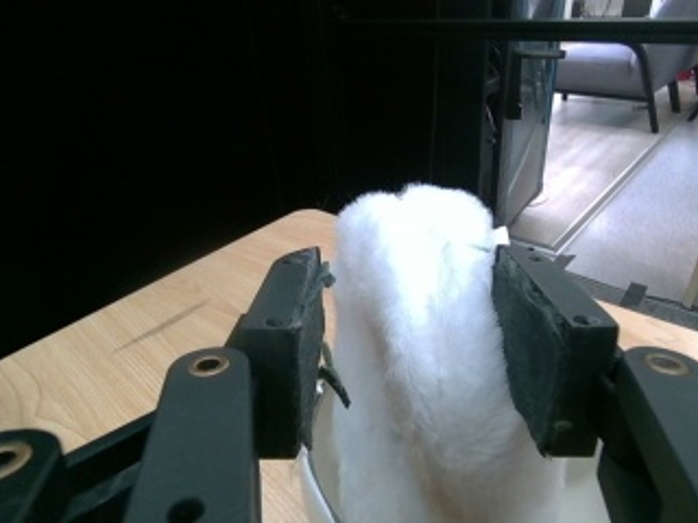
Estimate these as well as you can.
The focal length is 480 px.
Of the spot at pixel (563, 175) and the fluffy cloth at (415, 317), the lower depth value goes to the fluffy cloth at (415, 317).
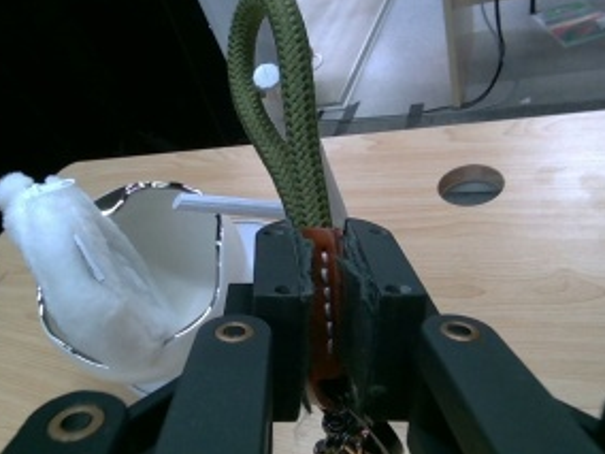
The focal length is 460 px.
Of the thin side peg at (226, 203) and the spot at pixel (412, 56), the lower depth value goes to the thin side peg at (226, 203).
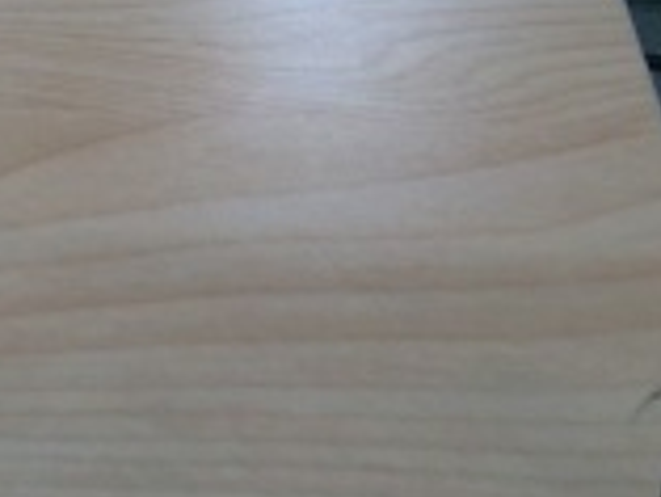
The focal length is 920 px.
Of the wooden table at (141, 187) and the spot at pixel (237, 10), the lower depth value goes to the wooden table at (141, 187).
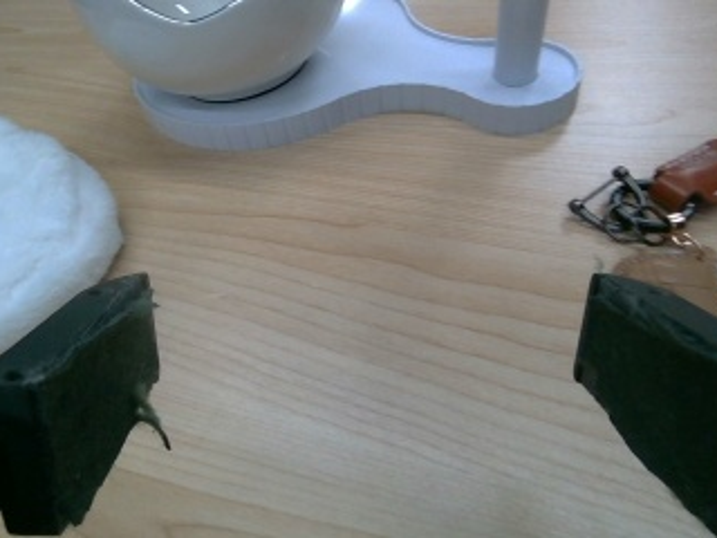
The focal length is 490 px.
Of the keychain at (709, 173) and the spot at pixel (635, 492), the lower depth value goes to the spot at pixel (635, 492).
